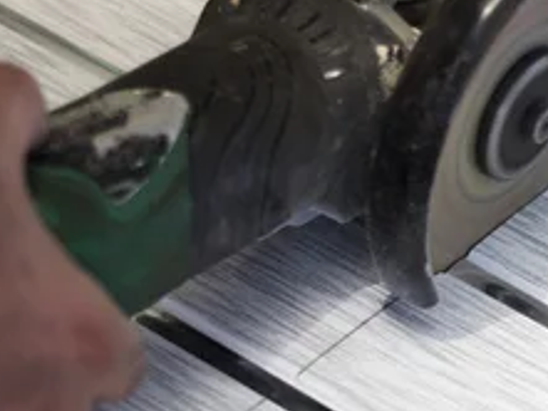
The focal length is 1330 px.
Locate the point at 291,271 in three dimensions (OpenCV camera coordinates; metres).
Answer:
(0.01, 0.03, 0.67)

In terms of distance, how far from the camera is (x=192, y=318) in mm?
643

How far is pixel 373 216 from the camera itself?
0.59 m

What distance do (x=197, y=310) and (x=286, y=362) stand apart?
2.0 inches

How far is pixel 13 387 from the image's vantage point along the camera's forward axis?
0.46m

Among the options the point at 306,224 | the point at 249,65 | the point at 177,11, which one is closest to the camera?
the point at 249,65

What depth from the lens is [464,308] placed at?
0.66m

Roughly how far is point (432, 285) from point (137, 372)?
0.52 ft

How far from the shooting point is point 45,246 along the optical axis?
468 mm

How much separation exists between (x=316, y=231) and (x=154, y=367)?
4.6 inches

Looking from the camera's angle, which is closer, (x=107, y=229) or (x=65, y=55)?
(x=107, y=229)

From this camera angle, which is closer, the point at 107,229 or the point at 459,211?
the point at 107,229

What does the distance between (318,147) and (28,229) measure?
0.16 metres

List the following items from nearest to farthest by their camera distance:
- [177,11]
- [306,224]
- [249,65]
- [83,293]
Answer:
[83,293] → [249,65] → [306,224] → [177,11]

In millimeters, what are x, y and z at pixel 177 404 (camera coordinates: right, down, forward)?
(-45, 92, 611)

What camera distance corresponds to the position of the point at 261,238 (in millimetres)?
627

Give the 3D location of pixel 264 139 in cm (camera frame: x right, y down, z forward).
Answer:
(0, -3, 56)

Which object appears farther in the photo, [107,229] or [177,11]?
[177,11]

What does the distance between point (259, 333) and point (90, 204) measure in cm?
16

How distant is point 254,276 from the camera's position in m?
0.66

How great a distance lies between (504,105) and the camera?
590mm

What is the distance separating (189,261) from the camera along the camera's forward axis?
563mm

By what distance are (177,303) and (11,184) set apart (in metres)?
0.19
